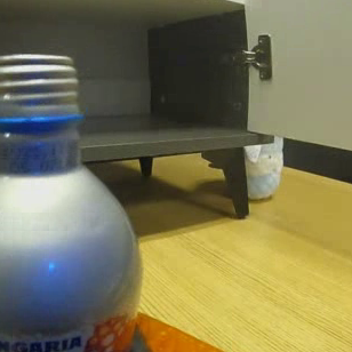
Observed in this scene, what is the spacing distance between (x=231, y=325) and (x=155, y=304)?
7.2 cm

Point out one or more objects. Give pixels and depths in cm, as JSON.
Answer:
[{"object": "bottle", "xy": [31, 274], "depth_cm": 7.6}]

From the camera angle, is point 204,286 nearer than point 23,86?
No

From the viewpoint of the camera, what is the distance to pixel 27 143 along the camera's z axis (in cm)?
8.3

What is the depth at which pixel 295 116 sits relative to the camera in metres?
0.41

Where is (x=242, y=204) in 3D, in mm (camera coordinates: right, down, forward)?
(97, 44, 515)

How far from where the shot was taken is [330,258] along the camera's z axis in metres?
0.41

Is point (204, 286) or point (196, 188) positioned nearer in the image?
point (204, 286)

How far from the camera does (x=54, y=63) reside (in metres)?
0.08

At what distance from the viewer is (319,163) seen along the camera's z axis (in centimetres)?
77.7

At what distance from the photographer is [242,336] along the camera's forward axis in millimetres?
275

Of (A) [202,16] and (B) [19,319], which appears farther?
(A) [202,16]

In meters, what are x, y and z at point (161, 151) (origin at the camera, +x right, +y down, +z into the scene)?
(-0.015, -0.030, 0.402)

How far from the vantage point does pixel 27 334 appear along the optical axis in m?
0.07

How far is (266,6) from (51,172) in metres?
0.43

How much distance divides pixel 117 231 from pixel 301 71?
37.2 centimetres

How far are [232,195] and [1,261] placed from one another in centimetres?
45.6

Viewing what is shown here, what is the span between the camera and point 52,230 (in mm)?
83
